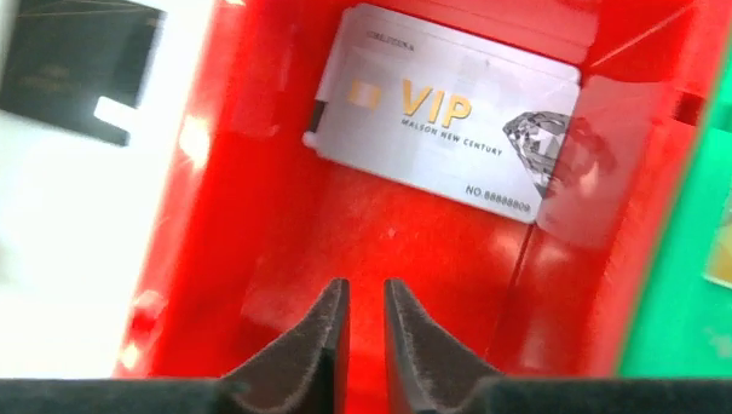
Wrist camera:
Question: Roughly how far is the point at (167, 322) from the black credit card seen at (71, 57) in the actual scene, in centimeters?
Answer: about 12.9 cm

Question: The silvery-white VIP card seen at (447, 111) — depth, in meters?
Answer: about 0.195 m

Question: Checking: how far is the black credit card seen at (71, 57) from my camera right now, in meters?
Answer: about 0.205 m

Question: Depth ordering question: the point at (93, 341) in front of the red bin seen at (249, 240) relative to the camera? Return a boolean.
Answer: false

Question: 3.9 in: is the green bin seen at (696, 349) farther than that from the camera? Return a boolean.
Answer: true

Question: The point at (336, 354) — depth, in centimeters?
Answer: about 9.2 cm

